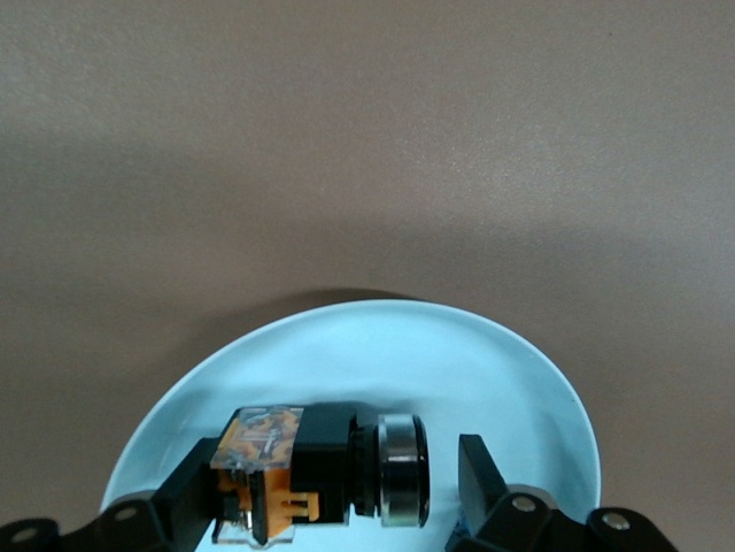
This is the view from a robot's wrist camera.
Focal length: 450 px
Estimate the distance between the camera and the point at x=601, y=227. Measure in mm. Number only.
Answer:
172
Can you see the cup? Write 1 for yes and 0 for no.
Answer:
0
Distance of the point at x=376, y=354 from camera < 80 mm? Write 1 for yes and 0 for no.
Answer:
0
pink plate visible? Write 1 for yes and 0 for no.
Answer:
0
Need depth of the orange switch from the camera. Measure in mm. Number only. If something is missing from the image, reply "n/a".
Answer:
131
